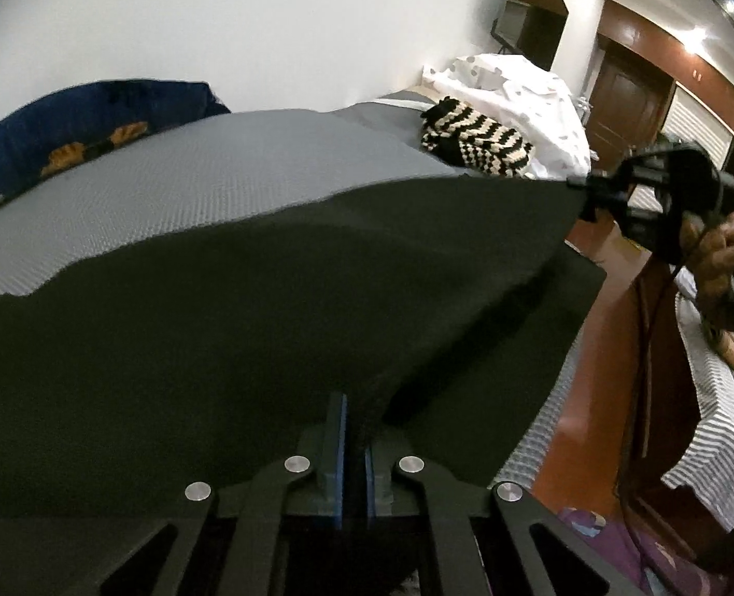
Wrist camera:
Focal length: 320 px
Between point (438,523) and point (212,409), the greater distance from the camera belongs to point (212,409).
Point (177,396) has a depth from the camera of 117 mm.
From the viewpoint of this photo, point (582,384) is 1111 mm away.
Weighing point (561,328) against point (586,356) for camera distance, the nearer is point (561,328).
